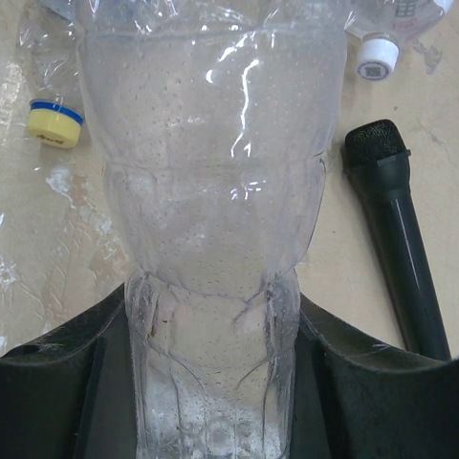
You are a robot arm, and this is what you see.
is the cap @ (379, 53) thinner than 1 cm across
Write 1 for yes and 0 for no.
0
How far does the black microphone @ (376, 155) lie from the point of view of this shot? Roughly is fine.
Roughly 0.29 m.
